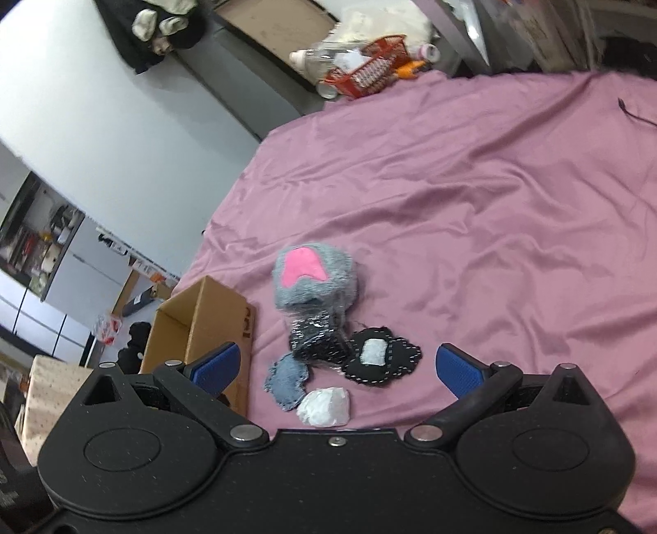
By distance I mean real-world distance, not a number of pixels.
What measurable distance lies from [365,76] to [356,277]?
48.8 centimetres

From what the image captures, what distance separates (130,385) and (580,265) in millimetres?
300

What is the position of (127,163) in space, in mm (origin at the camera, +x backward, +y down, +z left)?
(-1192, -535, 1037)

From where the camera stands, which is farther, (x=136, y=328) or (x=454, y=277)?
(x=136, y=328)

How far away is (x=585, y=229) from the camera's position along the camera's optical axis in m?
0.209

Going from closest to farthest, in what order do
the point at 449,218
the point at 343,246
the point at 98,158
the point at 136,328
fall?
the point at 449,218
the point at 343,246
the point at 98,158
the point at 136,328

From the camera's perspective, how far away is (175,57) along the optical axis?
1192mm

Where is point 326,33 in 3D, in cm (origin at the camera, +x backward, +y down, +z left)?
(-80.7, -80.1, 3.5)

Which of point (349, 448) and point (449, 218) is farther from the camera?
point (449, 218)

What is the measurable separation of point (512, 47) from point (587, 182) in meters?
0.766

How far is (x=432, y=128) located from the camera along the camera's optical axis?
39.7cm

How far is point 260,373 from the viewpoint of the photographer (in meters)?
0.363

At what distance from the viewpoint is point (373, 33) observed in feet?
2.184

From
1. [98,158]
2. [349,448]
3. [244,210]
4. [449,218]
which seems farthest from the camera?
[98,158]

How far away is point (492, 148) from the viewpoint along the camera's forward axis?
307mm

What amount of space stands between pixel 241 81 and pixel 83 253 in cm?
188.4

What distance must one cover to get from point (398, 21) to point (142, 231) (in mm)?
1446

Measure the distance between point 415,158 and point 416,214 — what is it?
105 mm

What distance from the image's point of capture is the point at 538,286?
22.0 centimetres

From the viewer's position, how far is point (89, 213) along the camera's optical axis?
44.77 inches

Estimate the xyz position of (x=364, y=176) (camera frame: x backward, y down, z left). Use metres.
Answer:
(-0.430, -0.138, -0.040)

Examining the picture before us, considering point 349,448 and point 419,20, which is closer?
point 349,448

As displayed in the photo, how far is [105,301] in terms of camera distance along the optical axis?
2082 millimetres
